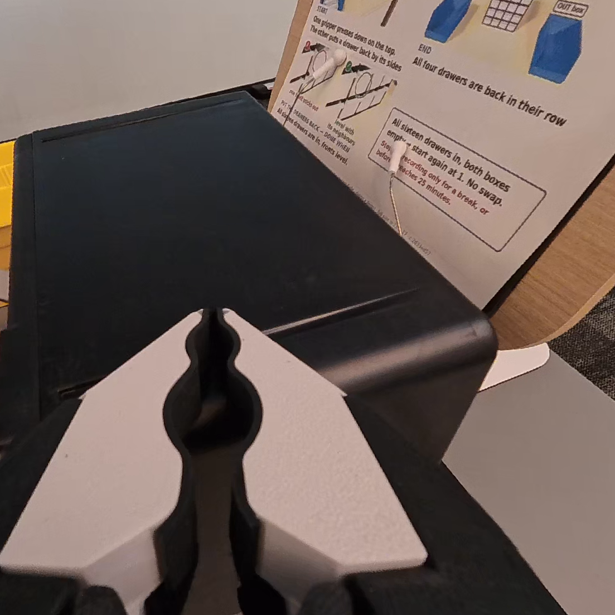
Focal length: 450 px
How much distance lies between the cabinet at (206, 232) and point (205, 388), point to point? Reply in plain English. Answer: That's roughly 0.09 m.
I want to know how far point (319, 574) is from the camera. Reply in plain English. Answer: 0.06 m from the camera.
Tell me the distance between point (280, 37) and point (163, 32). Reply in plain English. Answer: That's roughly 0.75 m.
